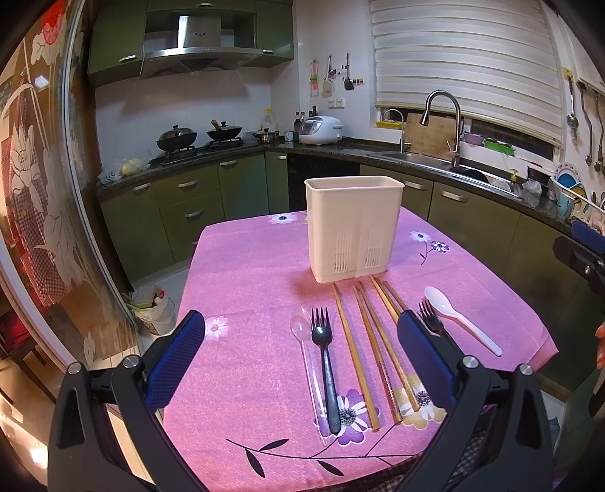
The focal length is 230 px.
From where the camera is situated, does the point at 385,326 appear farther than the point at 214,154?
No

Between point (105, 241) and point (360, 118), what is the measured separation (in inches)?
78.61

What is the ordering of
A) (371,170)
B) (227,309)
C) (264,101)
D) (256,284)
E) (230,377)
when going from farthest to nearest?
(264,101), (371,170), (256,284), (227,309), (230,377)

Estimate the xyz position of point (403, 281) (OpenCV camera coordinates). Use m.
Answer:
(0.176, 0.056, 0.369)

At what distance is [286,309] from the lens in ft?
1.077

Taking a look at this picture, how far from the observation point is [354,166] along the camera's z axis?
113.4 centimetres

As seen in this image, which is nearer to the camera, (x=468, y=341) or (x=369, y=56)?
(x=468, y=341)

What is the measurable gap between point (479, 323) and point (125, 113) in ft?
7.520

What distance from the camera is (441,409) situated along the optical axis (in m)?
0.172

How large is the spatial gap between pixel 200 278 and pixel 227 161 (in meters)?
1.365

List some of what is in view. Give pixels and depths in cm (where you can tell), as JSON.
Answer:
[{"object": "black fork", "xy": [324, 359], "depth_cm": 25.0}, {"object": "cream utensil holder", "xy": [353, 226], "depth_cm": 32.8}, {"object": "clear plastic spoon", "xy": [302, 333]}, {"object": "small worktop", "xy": [241, 265], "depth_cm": 42.7}]

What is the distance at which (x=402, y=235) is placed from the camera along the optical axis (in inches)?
19.92

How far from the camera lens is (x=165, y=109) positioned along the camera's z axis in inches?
57.33

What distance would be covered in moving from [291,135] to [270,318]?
1953 millimetres

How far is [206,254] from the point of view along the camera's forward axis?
1.525 feet

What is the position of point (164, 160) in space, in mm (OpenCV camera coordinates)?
(-1043, -675, 1474)

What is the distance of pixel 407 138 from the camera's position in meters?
1.294

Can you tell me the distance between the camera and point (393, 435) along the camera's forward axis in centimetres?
16.1
